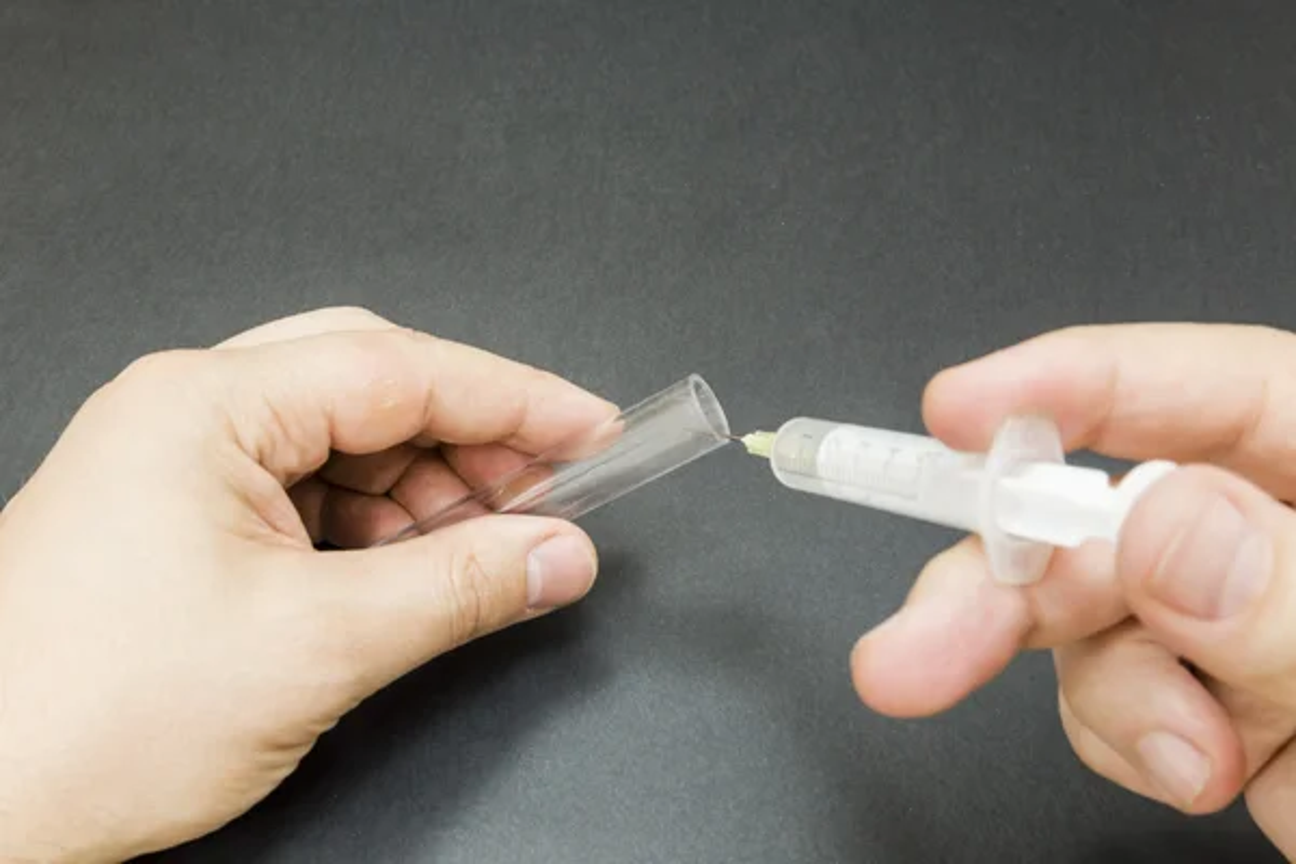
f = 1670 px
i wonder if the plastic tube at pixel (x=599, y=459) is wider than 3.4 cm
No.
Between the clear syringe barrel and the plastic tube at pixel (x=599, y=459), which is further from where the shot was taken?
The plastic tube is further away.
